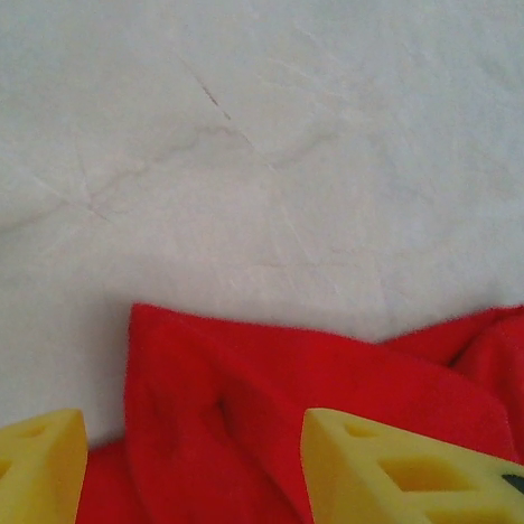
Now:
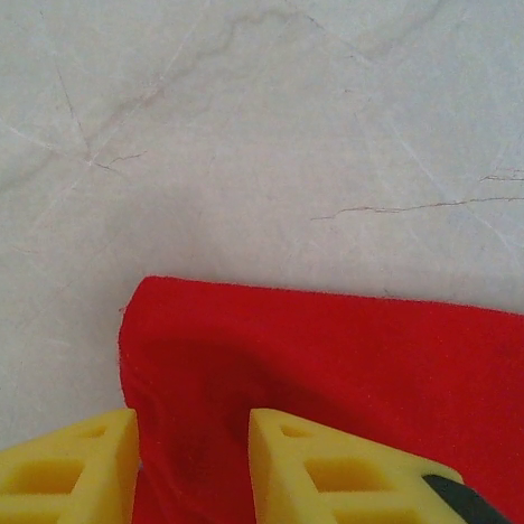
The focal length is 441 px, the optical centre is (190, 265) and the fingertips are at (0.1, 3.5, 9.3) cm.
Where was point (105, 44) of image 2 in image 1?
[112, 129]
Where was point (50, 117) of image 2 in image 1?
[66, 174]
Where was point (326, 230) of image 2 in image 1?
[242, 276]
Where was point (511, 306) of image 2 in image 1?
[338, 330]
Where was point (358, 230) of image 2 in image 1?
[260, 277]
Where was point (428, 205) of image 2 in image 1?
[300, 264]
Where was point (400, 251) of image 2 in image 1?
[282, 292]
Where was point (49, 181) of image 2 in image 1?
[59, 222]
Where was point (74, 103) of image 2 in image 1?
[85, 167]
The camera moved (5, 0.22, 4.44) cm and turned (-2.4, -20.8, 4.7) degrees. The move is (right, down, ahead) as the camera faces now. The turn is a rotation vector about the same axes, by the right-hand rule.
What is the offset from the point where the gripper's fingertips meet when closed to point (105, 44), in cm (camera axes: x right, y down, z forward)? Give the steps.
Same point in image 1: (112, 129)
Lens distortion: small
With the camera's turn undone = (112, 129) rotated by (2.4, 20.8, -4.7) degrees = (262, 109)
Shift in x = 262 - 105 = 157 px
Pixels from centre = 262 - 190 = 72 px
Depth = (focal length * move right - pixels from centre * move ahead) / shift = (441 * 5 - 72 * 4.44) / 157 = (2205 - 319.68) / 157 = 1885.32 / 157 = 12.0 cm
Right of the camera = (x - centre x) * depth / focal length = (105 - 190) * 12.0 / 441 = -2.3 cm
Down from the camera = (y - centre y) * depth / focal length = (44 - 265) * 12.0 / 441 = -6.0 cm
From the fingertips = (right, down, depth) - fingertips = (-2.3, -6.0, 12.0) - (0.1, 3.5, 9.3) = (-2.4, -9.5, 2.7) cm
Would the fingertips close on that exact spot? no
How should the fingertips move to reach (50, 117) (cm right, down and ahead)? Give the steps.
Same point in image 1: (66, 174)
Lens distortion: small
With the camera's turn undone = (66, 174) rotated by (2.4, 20.8, -4.7) degrees = (221, 162)
Shift in x = 221 - 50 = 171 px
Pixels from centre = 221 - 190 = 31 px
Depth = (focal length * move right - pixels from centre * move ahead) / shift = (441 * 5 - 31 * 4.44) / 171 = (2205 - 137.64) / 171 = 2067.36 / 171 = 12.1 cm
Right of the camera = (x - centre x) * depth / focal length = (50 - 190) * 12.1 / 441 = -3.8 cm
Down from the camera = (y - centre y) * depth / focal length = (117 - 265) * 12.1 / 441 = -4.1 cm
From the fingertips = (right, down, depth) - fingertips = (-3.8, -4.1, 12.1) - (0.1, 3.5, 9.3) = (-3.9, -7.6, 2.8) cm
Would the fingertips close on that exact spot? no
